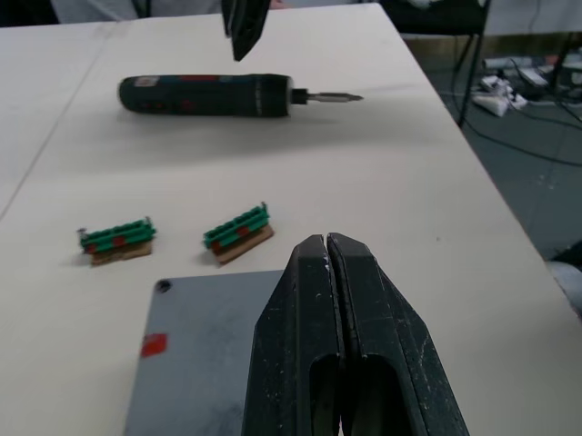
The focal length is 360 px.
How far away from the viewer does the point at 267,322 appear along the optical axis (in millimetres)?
66

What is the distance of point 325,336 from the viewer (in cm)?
5.9

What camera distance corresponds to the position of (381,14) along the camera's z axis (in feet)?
1.618

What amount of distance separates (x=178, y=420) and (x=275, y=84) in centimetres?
27.0

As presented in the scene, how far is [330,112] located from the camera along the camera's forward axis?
33.9cm

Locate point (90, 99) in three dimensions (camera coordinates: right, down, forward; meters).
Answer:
(-0.211, -0.124, 0.374)

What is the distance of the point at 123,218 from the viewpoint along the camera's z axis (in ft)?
0.853

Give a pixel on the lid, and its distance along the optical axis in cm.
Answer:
(195, 354), 13.9 cm

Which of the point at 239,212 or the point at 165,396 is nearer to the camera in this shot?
the point at 165,396

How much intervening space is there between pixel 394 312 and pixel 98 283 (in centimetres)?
21.3

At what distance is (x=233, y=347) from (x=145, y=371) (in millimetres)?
34

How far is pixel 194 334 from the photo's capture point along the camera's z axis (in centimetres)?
14.4

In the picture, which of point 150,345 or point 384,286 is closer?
point 384,286

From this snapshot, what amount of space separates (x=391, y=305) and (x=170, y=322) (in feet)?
0.359

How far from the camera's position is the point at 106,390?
176 millimetres

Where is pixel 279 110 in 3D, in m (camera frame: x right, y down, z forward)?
(-0.010, -0.096, 0.323)

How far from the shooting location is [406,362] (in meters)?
0.058

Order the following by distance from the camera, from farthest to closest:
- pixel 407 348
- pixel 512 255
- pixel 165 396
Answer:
pixel 512 255, pixel 165 396, pixel 407 348
